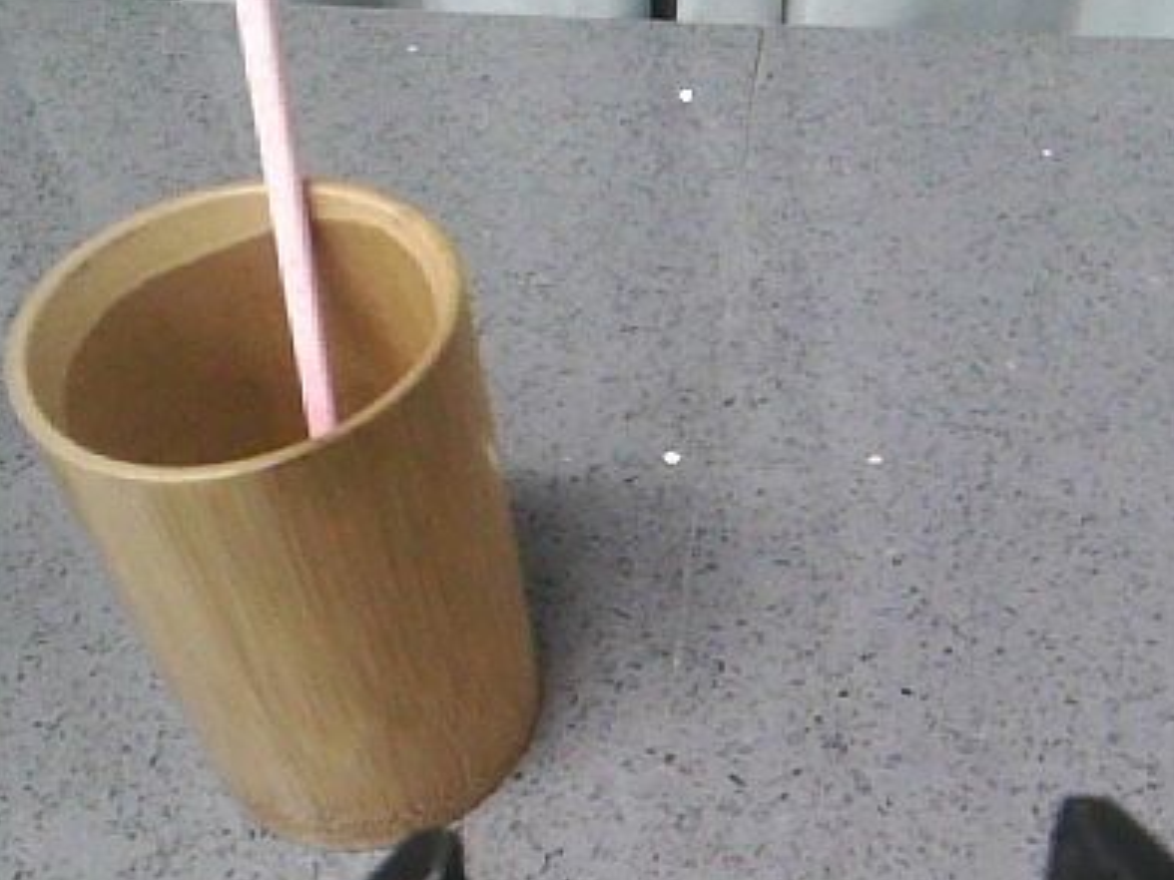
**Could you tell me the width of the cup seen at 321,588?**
7.5 centimetres.

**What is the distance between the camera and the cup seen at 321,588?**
26.5 centimetres.

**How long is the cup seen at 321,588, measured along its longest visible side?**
14.6 centimetres.

